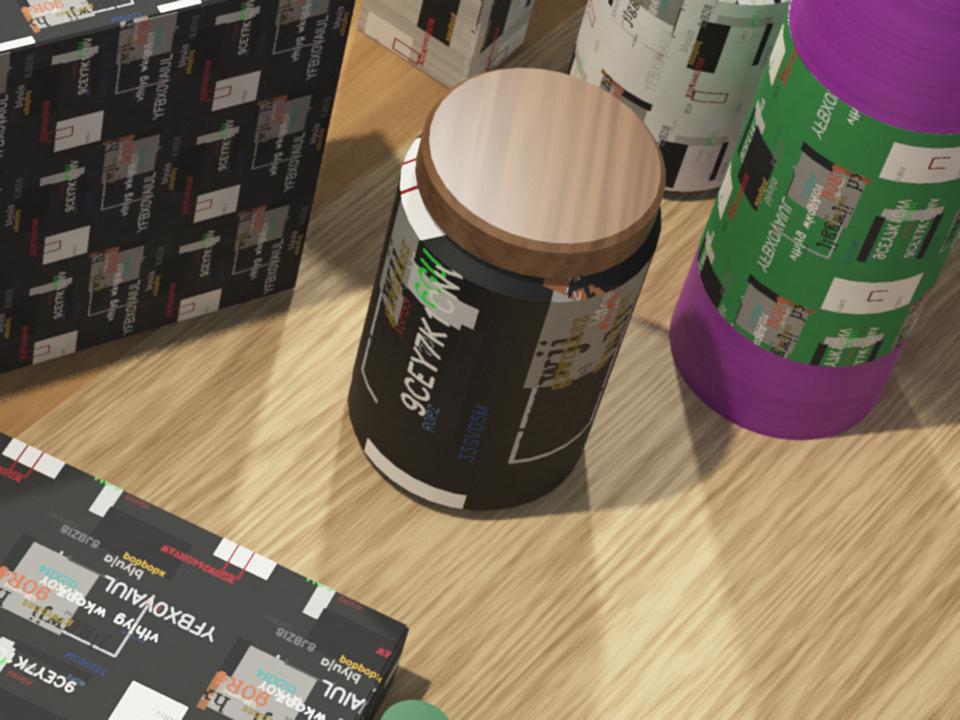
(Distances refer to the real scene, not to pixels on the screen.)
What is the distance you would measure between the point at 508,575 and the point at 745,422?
10.6cm

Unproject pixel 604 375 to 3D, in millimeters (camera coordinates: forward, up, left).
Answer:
(846, -5, -38)

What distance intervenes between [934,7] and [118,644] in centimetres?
29.2

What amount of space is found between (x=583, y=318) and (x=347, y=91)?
214 millimetres

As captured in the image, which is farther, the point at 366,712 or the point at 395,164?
the point at 395,164

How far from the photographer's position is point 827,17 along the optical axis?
79.8cm

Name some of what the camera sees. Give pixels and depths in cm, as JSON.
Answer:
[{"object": "jar", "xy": [505, 287], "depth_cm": 79.1}]

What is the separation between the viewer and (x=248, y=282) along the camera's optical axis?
90.5 centimetres

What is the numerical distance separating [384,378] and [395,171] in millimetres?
136

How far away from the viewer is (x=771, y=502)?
2.962ft

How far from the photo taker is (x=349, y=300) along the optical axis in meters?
0.92

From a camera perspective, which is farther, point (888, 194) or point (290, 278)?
point (290, 278)

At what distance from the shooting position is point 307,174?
875mm

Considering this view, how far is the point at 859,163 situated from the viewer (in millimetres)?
820

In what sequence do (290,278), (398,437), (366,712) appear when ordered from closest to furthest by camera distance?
(366,712), (398,437), (290,278)

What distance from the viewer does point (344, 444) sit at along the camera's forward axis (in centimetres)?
88.5

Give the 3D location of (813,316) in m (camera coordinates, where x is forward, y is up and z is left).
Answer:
(0.872, 0.014, -0.105)

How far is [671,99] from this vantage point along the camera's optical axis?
94.0 cm
